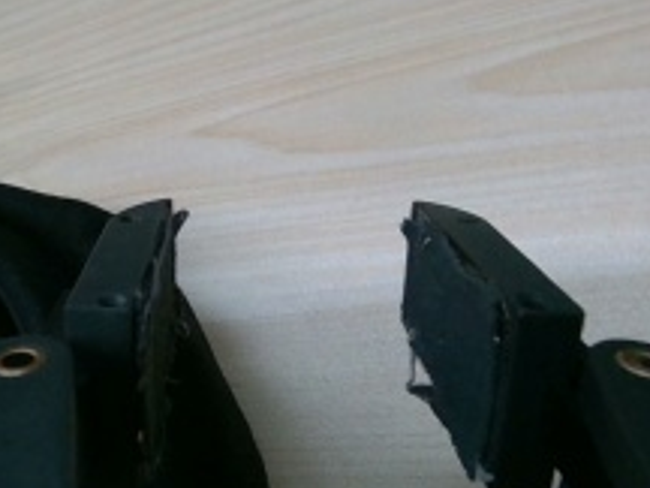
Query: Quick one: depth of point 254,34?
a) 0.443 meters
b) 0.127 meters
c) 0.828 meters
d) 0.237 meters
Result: d) 0.237 meters
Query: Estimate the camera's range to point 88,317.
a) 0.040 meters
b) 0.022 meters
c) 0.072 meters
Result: c) 0.072 meters
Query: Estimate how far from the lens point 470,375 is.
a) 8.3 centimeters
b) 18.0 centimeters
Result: a) 8.3 centimeters
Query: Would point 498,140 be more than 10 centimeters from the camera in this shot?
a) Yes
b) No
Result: a) Yes
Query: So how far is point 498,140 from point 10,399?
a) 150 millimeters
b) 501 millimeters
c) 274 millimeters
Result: a) 150 millimeters
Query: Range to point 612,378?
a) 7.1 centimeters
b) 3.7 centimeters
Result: a) 7.1 centimeters
